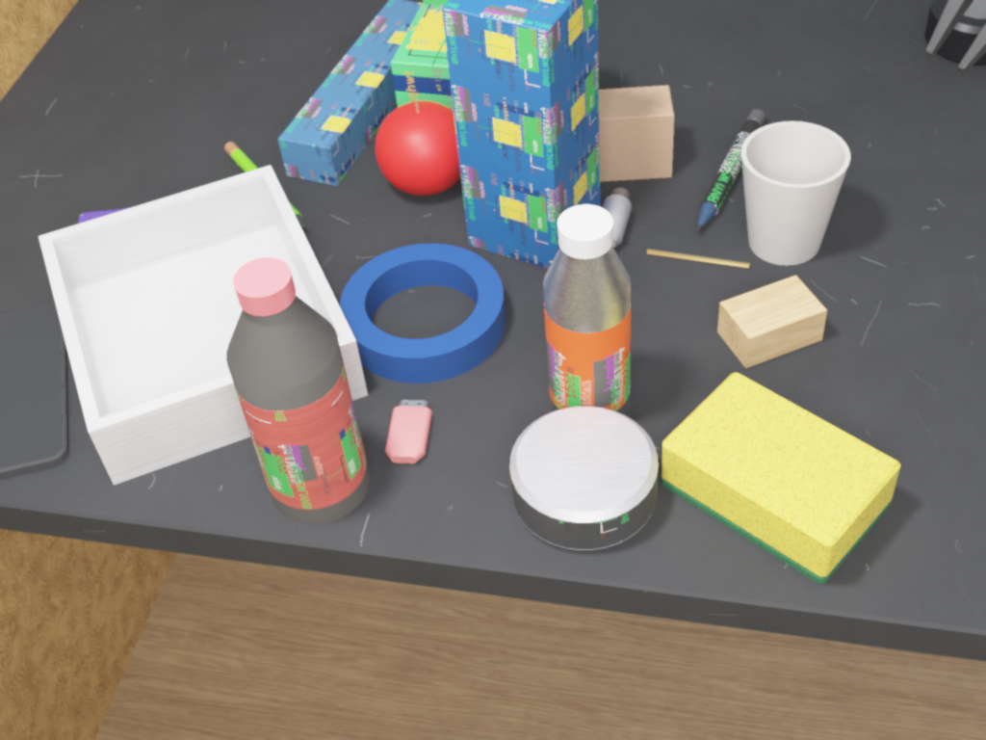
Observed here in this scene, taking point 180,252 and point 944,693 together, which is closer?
point 180,252

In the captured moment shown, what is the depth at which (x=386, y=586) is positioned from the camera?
1.630 meters

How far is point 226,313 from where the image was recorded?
871 millimetres

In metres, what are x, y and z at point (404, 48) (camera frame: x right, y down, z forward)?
(-0.066, -0.242, 0.951)

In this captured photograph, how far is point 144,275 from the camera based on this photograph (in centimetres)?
90.5

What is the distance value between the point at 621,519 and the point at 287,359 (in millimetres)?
205

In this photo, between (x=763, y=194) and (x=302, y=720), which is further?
(x=302, y=720)

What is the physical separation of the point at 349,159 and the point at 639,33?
11.30 inches

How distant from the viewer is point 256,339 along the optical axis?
0.651m

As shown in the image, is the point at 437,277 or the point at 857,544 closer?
the point at 857,544

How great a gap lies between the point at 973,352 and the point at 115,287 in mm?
585

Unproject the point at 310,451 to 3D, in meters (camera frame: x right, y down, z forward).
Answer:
(-0.101, 0.045, 0.698)

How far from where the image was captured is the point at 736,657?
4.999 ft

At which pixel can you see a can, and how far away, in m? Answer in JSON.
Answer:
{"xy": [584, 478], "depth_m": 0.711}

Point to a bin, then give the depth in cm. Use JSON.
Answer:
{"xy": [174, 315], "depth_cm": 87.4}

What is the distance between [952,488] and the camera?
73.0 centimetres

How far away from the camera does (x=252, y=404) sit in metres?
0.674

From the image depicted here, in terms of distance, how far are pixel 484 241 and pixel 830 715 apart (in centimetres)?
85.2

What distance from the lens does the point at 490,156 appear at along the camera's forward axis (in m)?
0.832
